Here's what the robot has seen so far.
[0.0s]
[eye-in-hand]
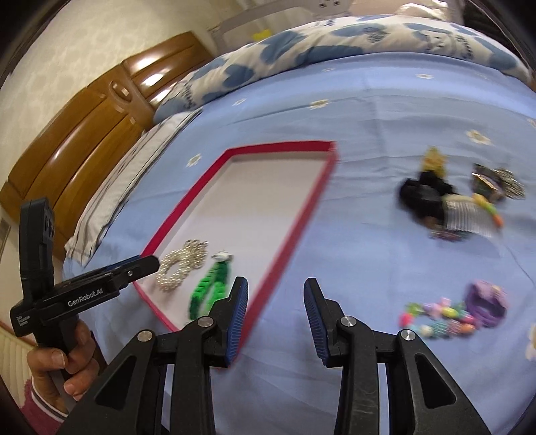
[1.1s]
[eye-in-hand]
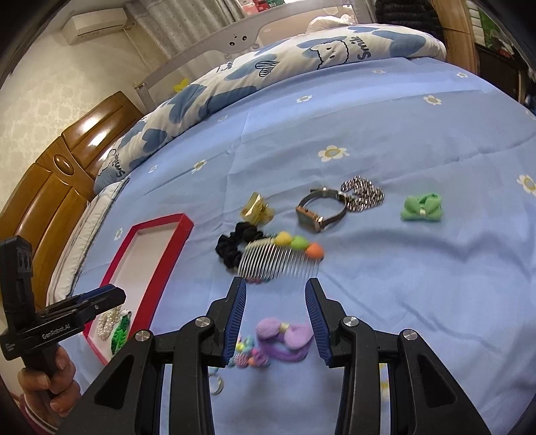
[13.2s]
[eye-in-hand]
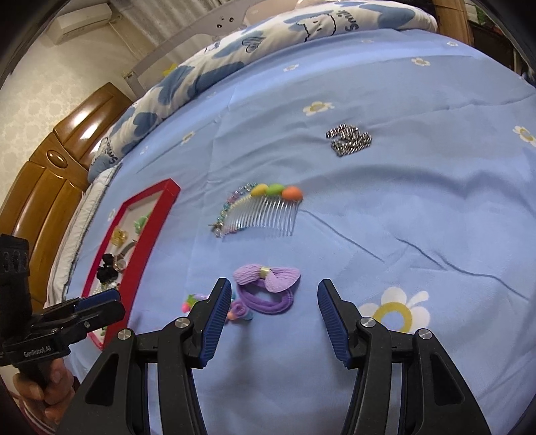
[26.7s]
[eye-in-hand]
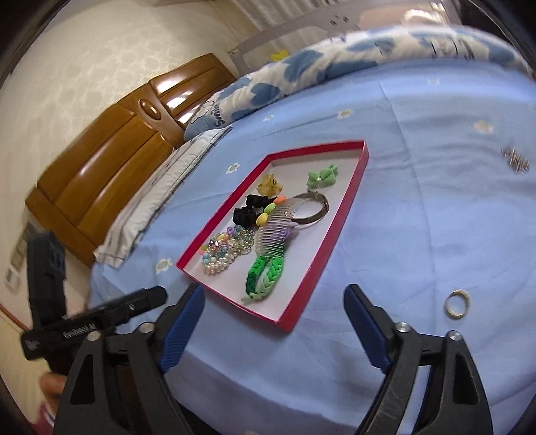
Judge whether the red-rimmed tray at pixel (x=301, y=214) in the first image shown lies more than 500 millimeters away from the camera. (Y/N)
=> N
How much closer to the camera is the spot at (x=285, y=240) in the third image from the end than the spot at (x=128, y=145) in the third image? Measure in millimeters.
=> 559 millimeters
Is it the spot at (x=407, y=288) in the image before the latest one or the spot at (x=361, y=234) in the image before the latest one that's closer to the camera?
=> The spot at (x=407, y=288) in the image before the latest one
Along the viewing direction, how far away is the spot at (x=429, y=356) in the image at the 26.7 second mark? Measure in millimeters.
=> Approx. 54 millimeters
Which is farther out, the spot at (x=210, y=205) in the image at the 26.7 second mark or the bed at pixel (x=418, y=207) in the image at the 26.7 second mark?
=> The spot at (x=210, y=205) in the image at the 26.7 second mark
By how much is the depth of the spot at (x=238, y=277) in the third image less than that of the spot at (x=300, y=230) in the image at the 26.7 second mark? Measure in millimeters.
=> 103 millimeters
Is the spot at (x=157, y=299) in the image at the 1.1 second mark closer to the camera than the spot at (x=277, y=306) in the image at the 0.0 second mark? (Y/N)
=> N
